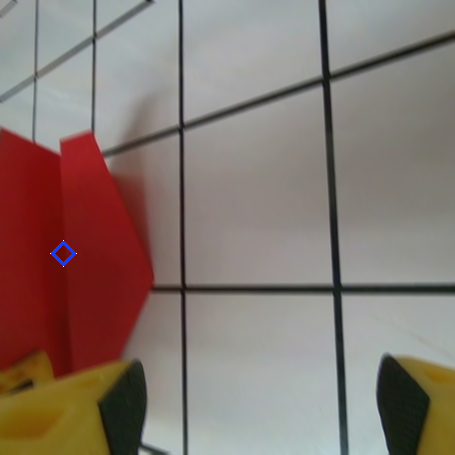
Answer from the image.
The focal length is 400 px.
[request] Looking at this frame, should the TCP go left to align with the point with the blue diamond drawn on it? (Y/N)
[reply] Y.
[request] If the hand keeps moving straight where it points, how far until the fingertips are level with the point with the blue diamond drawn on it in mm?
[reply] 142
